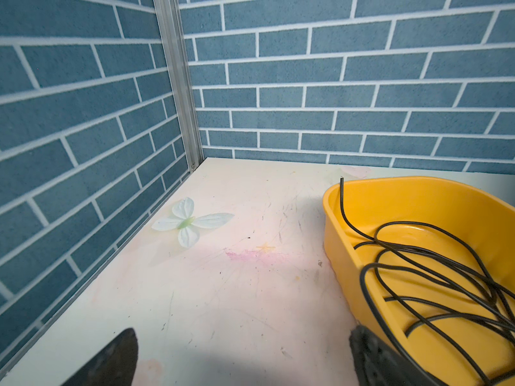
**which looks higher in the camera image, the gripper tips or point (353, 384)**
the gripper tips

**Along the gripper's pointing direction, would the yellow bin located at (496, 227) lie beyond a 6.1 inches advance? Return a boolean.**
false

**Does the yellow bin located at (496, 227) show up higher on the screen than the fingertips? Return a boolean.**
true

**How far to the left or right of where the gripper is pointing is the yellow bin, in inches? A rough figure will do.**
10 inches right

